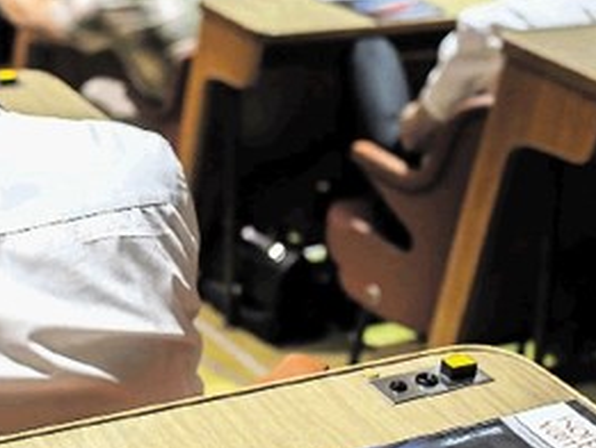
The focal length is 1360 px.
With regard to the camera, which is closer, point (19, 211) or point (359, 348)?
point (19, 211)

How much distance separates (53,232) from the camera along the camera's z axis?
1.22 meters

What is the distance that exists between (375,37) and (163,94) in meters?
0.79

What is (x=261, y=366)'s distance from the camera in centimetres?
321

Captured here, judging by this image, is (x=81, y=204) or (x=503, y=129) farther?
(x=503, y=129)

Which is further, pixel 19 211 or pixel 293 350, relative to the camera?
pixel 293 350

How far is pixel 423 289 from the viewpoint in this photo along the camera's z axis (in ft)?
9.50

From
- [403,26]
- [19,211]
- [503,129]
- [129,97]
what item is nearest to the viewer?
[19,211]

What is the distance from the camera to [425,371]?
1314 mm

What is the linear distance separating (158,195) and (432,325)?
5.24 feet

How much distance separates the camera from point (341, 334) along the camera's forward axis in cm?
343

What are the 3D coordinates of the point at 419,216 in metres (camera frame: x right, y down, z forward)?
(0.25, -0.02, 2.85)

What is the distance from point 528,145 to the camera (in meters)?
2.47

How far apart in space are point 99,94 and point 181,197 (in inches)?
103

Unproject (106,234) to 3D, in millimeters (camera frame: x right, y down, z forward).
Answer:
(-177, 10, 1256)

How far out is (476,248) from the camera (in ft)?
8.71

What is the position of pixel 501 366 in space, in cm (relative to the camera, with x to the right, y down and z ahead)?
(20, 14, 134)

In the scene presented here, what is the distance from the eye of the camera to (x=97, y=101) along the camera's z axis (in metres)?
3.88

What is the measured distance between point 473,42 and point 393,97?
390 millimetres

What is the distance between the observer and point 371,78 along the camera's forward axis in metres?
3.10

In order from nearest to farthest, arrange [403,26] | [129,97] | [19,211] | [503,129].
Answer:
[19,211] < [503,129] < [403,26] < [129,97]

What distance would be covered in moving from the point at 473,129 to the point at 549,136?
0.30m

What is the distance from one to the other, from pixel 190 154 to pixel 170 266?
81.1 inches
